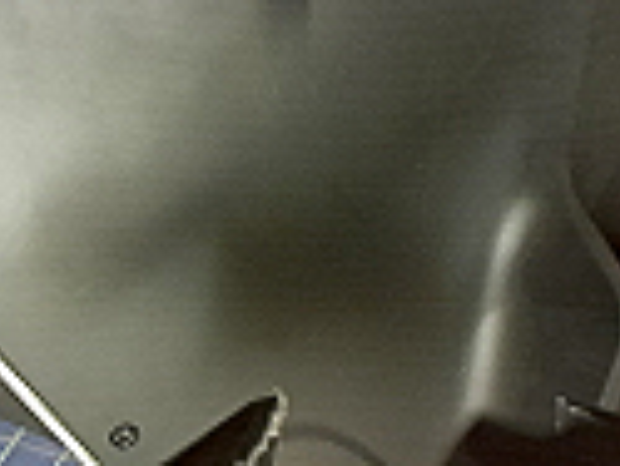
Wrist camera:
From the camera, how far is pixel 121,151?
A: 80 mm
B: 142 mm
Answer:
B
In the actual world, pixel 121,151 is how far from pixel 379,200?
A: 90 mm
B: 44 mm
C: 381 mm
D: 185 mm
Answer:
A
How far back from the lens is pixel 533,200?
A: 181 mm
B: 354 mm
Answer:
A
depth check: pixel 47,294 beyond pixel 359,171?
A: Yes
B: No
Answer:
B
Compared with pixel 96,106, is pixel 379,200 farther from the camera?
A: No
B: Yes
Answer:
B
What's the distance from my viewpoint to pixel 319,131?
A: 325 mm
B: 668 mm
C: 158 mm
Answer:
C
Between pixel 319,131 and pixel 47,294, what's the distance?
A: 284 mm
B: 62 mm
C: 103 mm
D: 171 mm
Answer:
C
